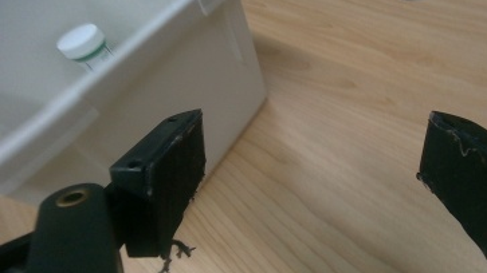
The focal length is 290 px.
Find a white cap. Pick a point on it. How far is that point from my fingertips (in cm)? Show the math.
Where the fingertips would meet: at (306, 137), depth ≈ 11.2 cm
White cap: at (82, 40), depth ≈ 27.6 cm
Forward = object depth - fingertip depth = 27.6 - 11.2 = 16.4 cm
Right of the fingertips ≈ -20.1 cm
Down from the fingertips ≈ -8.0 cm
Total distance = sqrt(forward^2 + right^2 + down^2) = sqrt(16.4^2 + (-20.1)^2 + (-8.0)^2) = 27.1 cm
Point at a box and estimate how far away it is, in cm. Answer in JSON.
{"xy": [158, 0], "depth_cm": 25.3}
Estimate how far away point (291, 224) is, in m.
0.195
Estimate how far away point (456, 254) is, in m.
0.168
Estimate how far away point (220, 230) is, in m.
0.201
